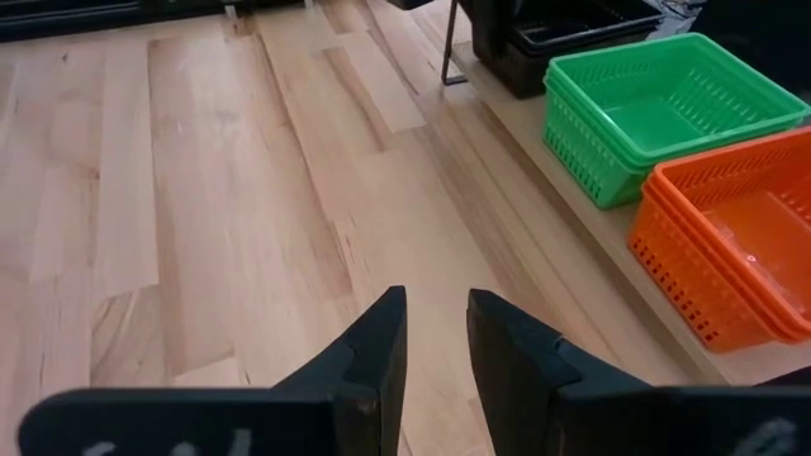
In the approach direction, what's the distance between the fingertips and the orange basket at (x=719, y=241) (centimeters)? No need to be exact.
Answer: Along the tool axis, the orange basket at (x=719, y=241) sits beyond the tool tip by 11 cm.
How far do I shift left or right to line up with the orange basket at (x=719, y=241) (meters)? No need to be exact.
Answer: Measured sideways from the fingers, the position of the orange basket at (x=719, y=241) is 0.16 m to the right.
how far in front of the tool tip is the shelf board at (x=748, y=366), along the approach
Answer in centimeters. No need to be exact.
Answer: The approach-axis offset between the TCP and the shelf board at (x=748, y=366) is 11 cm.
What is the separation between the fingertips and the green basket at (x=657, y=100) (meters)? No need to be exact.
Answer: The distance separating the green basket at (x=657, y=100) from the fingertips is 0.38 m.
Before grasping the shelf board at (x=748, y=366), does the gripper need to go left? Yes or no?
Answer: no
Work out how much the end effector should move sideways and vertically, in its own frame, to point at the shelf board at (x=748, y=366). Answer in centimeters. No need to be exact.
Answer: Aligning the claw with the shelf board at (x=748, y=366) in the gripper frame takes 20 cm to the right and 11 cm down.
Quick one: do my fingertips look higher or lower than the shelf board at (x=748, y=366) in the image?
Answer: The fingertips are higher in the image.
